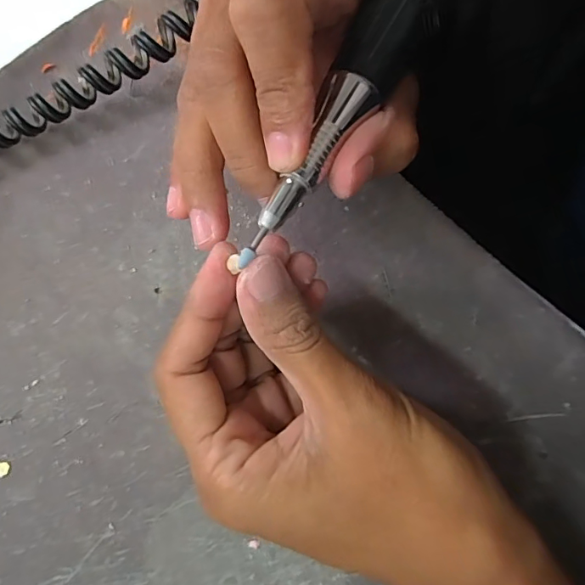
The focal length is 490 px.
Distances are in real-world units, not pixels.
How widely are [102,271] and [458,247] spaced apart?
0.158 m

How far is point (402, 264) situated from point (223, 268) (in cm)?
10.0

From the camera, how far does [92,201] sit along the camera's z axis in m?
0.212

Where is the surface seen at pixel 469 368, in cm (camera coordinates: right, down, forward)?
(7.1, 3.1, 21.6)

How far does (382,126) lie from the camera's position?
0.152 m

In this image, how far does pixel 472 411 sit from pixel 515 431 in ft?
0.060

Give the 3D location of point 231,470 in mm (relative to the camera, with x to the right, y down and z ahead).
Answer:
(-19, 53, 148)

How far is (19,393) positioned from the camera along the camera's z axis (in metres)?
0.196

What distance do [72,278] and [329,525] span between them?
144 millimetres

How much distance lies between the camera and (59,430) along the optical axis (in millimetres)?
196

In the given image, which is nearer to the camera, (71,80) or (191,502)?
(191,502)

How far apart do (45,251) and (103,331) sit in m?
0.046

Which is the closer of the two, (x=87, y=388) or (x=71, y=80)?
(x=87, y=388)

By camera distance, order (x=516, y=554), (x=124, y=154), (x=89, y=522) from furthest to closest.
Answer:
(x=124, y=154), (x=89, y=522), (x=516, y=554)

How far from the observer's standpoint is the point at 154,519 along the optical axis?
0.637 ft

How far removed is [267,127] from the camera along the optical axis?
139 millimetres

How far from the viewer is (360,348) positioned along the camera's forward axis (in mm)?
214

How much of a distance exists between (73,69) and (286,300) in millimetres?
172

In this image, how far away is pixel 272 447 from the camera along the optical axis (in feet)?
0.503

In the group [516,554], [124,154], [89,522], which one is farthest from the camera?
[124,154]

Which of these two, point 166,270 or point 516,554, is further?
point 166,270

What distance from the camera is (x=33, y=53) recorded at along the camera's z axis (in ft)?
0.705

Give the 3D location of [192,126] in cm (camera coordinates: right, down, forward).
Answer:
(-3.3, -5.4, 15.2)
